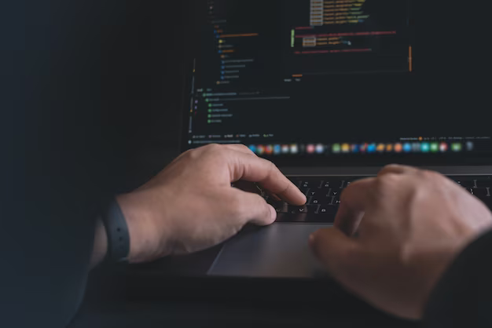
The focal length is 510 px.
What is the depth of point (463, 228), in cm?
38.9
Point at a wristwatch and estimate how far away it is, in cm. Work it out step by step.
Position in the image: (115, 234)
Opposite edges: (112, 200), (119, 262)
Span in the image = √((119 − 112)² + (262 − 200)²) = 62 px
True span ≈ 5.8 cm
Distance from the camera = focal length × true span ÷ span in the image = 510 × 5.8 ÷ 62 = 47.7 cm
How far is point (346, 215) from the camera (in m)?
0.49
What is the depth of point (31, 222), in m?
0.27
